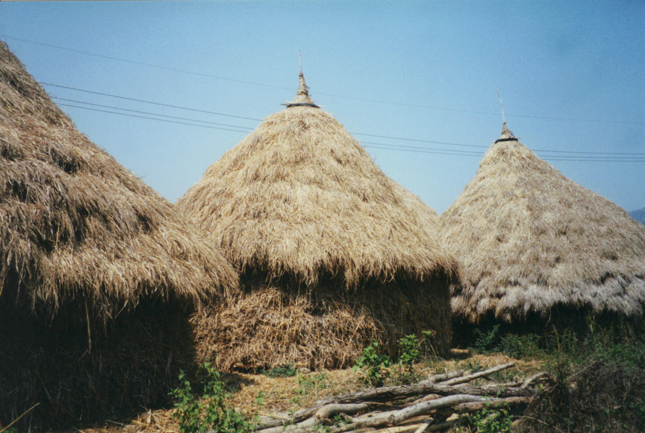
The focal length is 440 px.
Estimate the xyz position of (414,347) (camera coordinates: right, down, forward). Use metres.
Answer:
(1.25, 1.79, 5.97)

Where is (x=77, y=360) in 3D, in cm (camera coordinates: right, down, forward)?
(-247, 145, 442)

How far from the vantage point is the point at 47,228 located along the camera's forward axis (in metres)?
4.28

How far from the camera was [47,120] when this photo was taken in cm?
590

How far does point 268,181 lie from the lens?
8.19 m

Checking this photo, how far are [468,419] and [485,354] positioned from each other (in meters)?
5.17

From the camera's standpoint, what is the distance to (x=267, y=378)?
631 cm

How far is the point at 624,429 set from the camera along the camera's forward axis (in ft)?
15.3

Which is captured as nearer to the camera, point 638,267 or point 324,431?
point 324,431

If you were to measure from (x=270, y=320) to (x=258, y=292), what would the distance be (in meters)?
0.47

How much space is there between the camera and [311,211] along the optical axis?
24.9 feet

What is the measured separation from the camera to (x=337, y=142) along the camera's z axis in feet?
30.9

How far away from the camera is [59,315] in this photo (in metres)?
4.29

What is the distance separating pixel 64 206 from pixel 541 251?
30.4ft

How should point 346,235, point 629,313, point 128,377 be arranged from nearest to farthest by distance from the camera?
point 128,377 → point 346,235 → point 629,313

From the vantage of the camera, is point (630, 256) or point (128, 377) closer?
point (128, 377)

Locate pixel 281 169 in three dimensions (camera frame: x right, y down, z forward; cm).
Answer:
(-79, -89, 839)

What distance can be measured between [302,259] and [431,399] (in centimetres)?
292

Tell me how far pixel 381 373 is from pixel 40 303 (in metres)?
3.76

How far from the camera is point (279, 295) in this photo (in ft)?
22.8

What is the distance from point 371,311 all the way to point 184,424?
3940mm

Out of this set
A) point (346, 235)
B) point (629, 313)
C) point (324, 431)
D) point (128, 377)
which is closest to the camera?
point (324, 431)
